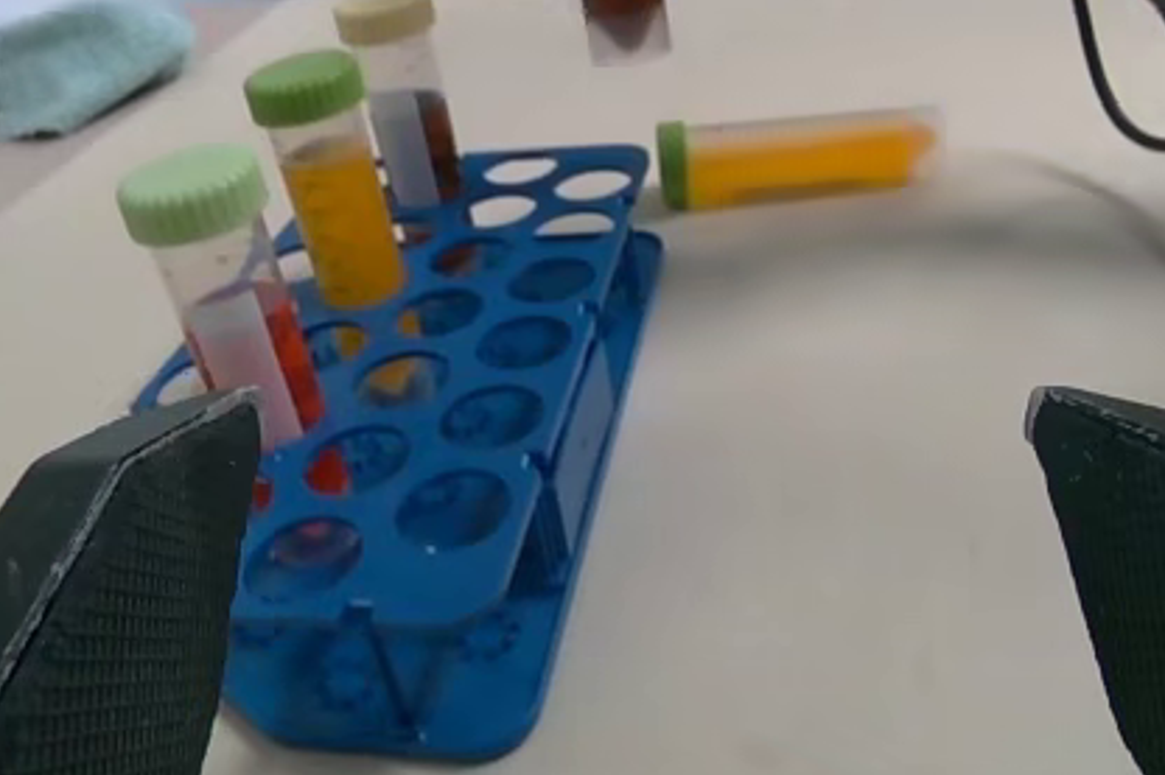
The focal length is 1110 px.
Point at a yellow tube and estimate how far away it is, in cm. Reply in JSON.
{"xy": [802, 158], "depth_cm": 45.0}
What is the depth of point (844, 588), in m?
0.271
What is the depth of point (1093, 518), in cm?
9.2
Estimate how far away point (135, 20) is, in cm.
72.7
